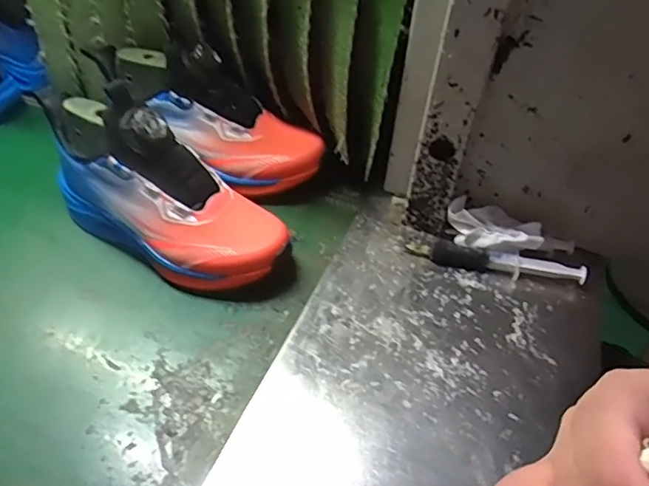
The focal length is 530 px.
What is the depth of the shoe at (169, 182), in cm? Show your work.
Edge pixels: (35, 97), (250, 283)
Physical size across the line of sight ≈ 26.2 cm
Size in pixels = √((250 − 35)² + (283 − 97)²) = 284 px
Distance = focal length × physical size / size in pixels = 530 × 26.2 / 284 = 48.9 cm
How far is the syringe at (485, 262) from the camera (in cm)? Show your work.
Edge pixels: (405, 246), (586, 280)
Physical size across the line of sight ≈ 16.9 cm
Size in pixels = √((586 − 405)² + (280 − 246)²) = 184 px
Distance = focal length × physical size / size in pixels = 530 × 16.9 / 184 = 48.7 cm
